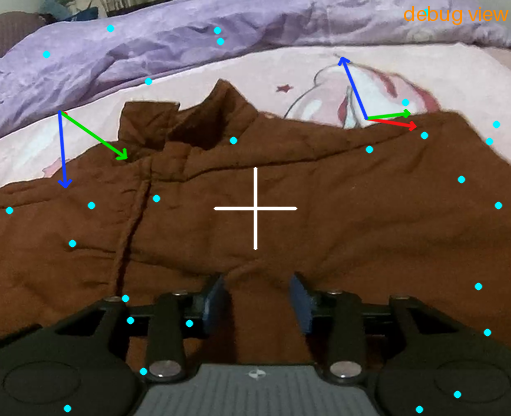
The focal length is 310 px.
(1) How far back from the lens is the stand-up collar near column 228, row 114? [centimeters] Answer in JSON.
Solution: {"answer_cm": 30.3}
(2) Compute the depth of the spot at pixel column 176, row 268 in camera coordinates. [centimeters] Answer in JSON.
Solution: {"answer_cm": 14.8}
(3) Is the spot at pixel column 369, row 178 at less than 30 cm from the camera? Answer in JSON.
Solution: {"answer": true}
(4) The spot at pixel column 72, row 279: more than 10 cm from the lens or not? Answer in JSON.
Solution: {"answer": true}
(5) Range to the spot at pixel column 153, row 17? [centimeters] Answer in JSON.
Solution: {"answer_cm": 72.3}
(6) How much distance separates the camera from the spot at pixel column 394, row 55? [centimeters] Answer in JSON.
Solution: {"answer_cm": 46.0}
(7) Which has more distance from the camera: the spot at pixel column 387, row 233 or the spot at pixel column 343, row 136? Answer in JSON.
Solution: {"answer": "spot at pixel column 343, row 136"}
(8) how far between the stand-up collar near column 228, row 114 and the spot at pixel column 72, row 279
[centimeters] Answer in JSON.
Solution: {"answer_cm": 21.9}
